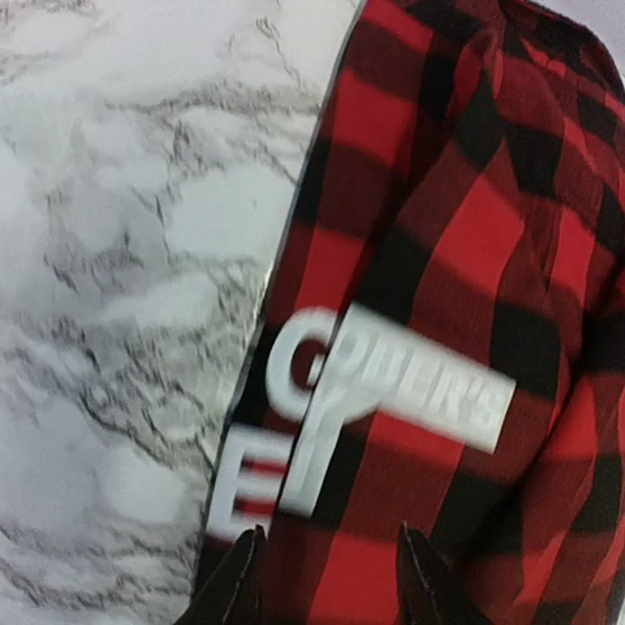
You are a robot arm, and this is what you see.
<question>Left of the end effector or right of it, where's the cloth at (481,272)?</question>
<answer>right</answer>
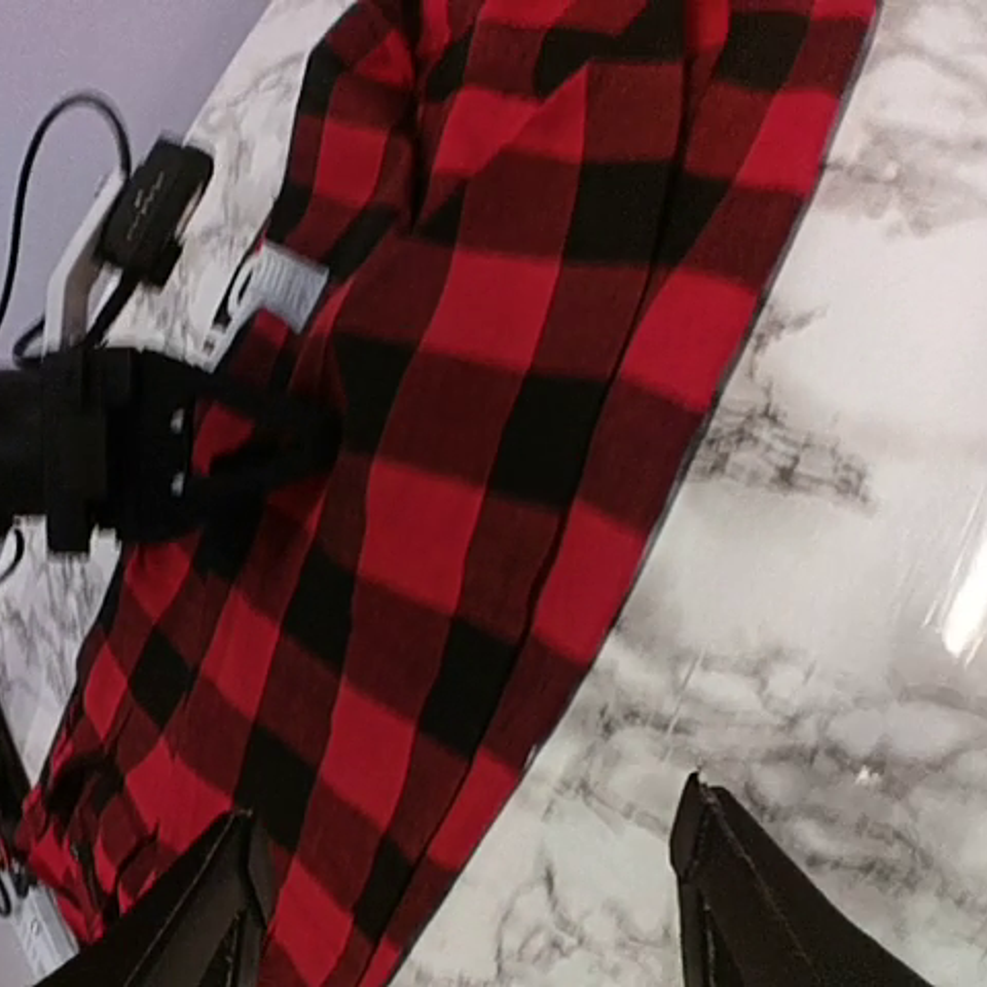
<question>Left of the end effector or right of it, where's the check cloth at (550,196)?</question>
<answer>right</answer>
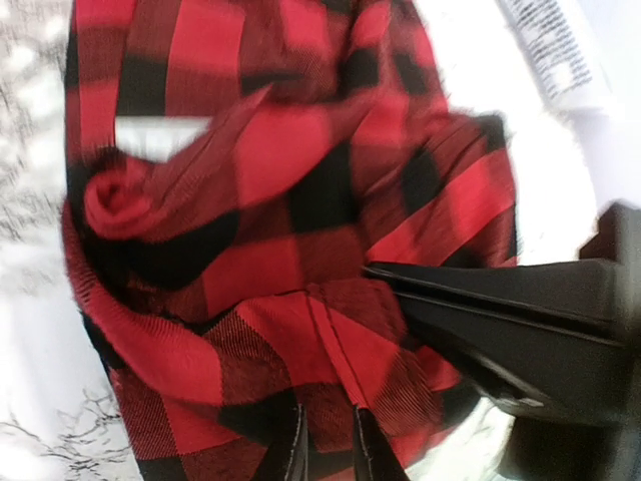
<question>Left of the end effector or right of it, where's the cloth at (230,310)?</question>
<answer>left</answer>
